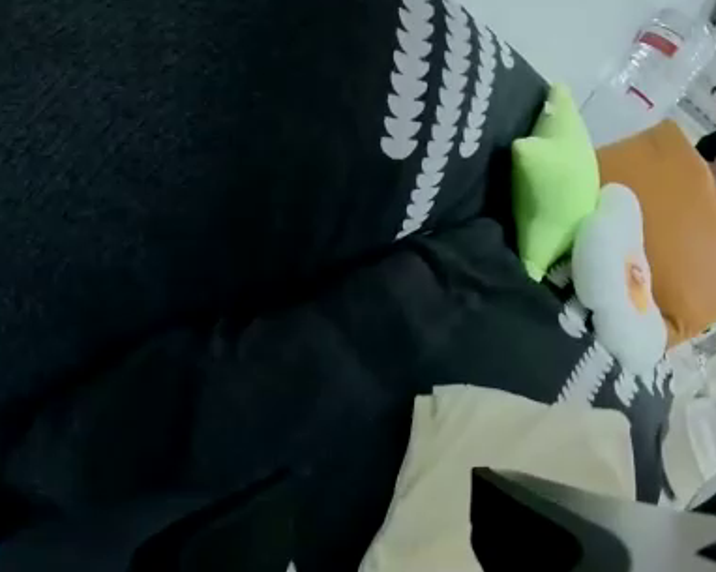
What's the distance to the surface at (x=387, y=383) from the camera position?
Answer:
222 mm
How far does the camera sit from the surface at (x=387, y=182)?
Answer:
272 mm
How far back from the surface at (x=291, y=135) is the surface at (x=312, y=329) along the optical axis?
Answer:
55 mm
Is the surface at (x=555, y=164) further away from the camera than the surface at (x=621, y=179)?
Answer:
nope
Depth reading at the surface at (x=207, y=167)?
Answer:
154 mm
